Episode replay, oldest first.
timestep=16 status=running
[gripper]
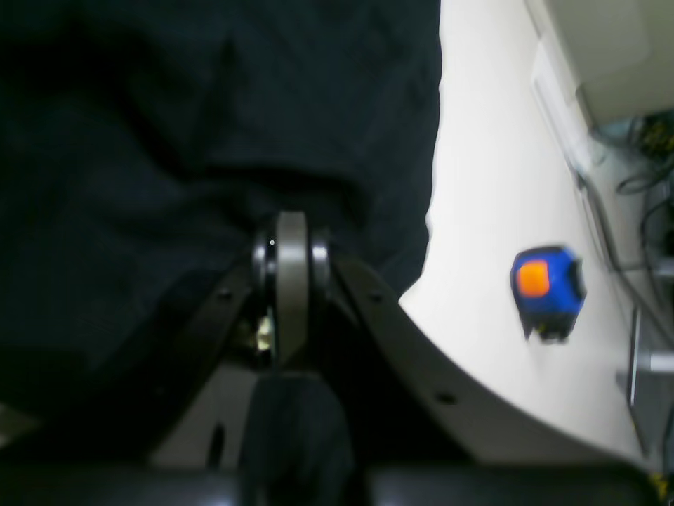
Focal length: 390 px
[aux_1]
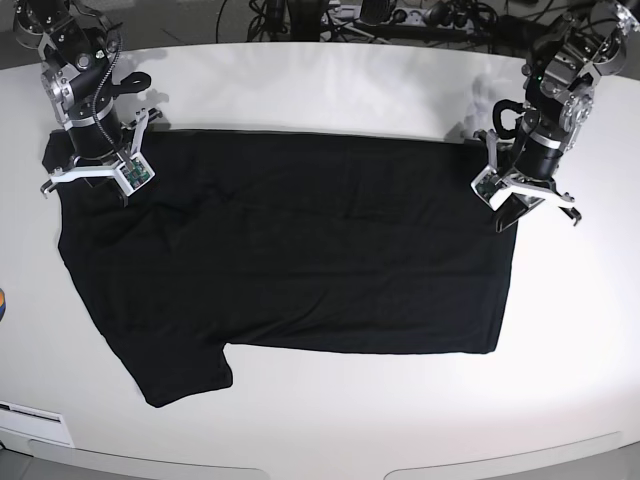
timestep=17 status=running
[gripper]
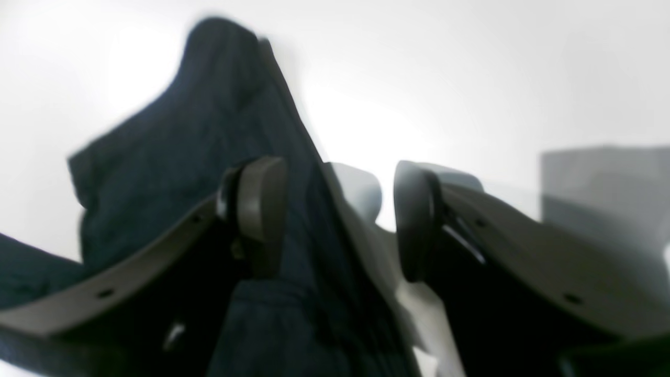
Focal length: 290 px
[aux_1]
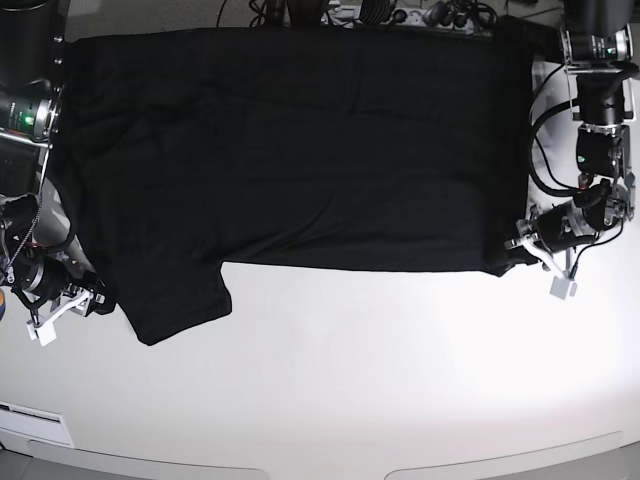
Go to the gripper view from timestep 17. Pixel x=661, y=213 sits 108 mm from the camera.
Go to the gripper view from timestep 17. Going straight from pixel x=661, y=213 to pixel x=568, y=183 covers 32 mm.
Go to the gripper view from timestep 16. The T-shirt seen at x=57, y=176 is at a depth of 135 mm.
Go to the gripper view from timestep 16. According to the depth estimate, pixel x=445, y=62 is 361 mm from the camera.
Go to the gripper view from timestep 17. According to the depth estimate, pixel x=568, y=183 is 120 mm from the camera.
